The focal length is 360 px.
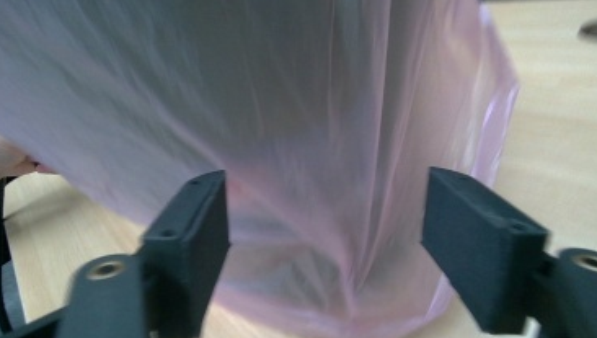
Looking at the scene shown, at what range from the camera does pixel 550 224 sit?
0.653 ft

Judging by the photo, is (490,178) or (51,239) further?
(51,239)

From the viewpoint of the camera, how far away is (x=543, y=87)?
292 millimetres

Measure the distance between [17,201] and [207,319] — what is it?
378mm

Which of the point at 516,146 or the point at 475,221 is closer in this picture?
the point at 475,221

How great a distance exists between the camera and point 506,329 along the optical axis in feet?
0.240

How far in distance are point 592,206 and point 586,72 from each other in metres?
0.153

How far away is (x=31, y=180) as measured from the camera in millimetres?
483

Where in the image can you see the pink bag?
(296, 136)

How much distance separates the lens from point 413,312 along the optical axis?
0.589 ft

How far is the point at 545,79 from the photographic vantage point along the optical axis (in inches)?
11.83

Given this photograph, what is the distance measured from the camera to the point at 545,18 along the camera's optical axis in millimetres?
381

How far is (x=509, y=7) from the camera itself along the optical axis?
430 mm

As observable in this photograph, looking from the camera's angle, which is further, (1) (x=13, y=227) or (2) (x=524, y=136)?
(1) (x=13, y=227)

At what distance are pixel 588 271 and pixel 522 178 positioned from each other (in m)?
0.193

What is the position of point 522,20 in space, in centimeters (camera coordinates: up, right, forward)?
(16.6, 25.1, 39.3)

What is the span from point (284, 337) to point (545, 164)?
19.9cm

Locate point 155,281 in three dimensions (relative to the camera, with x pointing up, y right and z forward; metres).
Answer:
(-0.022, -0.028, 0.068)
